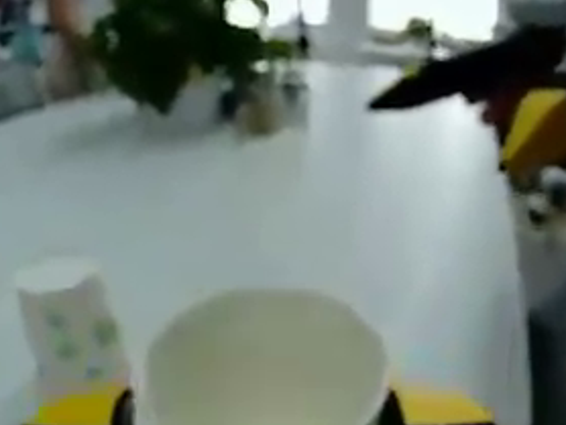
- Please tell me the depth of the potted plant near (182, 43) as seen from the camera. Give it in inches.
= 26.6
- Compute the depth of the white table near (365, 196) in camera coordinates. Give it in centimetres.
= 53.2
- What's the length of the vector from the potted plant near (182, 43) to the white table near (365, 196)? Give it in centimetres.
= 40.2
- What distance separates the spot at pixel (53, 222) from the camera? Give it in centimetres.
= 46.1
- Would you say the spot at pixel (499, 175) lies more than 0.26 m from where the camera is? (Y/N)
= Y.
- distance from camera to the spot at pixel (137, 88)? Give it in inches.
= 28.1
